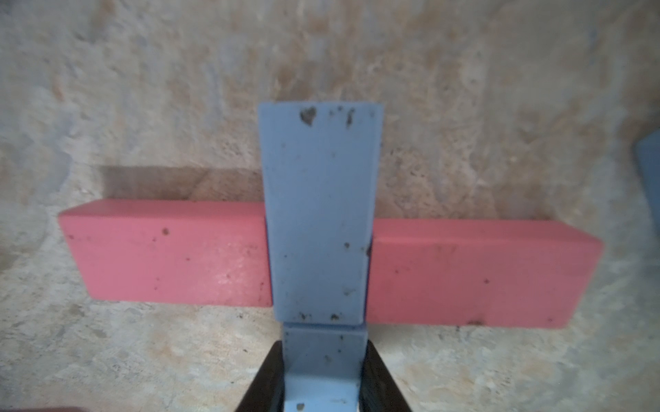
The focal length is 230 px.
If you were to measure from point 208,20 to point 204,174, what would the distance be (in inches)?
1.51

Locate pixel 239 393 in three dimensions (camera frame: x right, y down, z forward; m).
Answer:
(-0.039, 0.080, 0.112)

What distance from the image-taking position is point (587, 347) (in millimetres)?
91

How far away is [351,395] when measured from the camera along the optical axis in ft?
0.269

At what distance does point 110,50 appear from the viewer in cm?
6.3

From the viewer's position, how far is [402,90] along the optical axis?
0.063 meters

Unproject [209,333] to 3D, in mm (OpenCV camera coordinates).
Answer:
(-47, 46, 99)

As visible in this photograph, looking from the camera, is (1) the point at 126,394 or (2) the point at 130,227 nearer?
(2) the point at 130,227

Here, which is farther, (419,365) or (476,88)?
(419,365)

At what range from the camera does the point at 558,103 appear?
0.062 m

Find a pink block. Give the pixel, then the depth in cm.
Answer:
(163, 253), 6.8 cm

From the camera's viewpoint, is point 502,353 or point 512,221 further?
point 502,353

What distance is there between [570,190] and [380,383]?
0.259 ft

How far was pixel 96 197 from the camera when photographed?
0.259 feet

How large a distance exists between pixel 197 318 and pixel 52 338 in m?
0.073

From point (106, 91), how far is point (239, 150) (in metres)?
0.040

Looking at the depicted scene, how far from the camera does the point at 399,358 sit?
0.099 meters

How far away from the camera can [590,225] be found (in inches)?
2.90

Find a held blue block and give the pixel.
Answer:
[318, 213]
